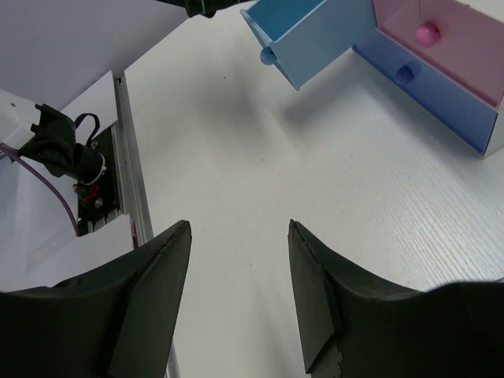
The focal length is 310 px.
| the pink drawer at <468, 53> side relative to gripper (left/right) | Right. |
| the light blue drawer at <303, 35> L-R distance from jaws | Right: 2.1 in. |
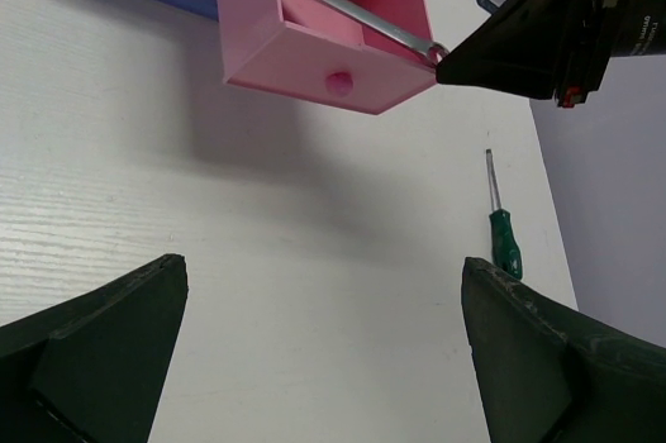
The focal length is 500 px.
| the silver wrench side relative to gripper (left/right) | Right. |
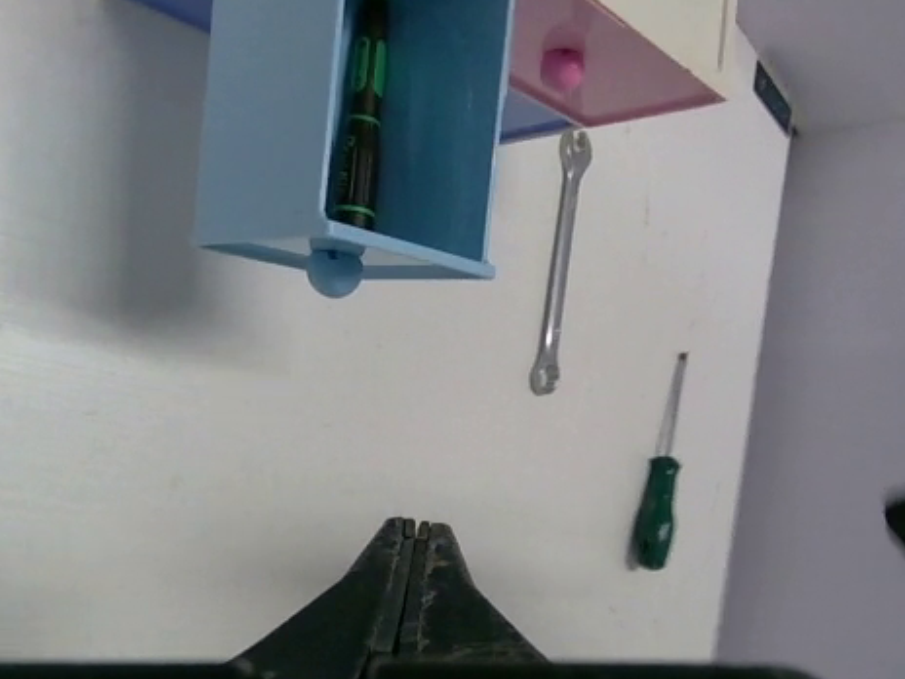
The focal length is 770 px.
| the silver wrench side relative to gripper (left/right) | Right. |
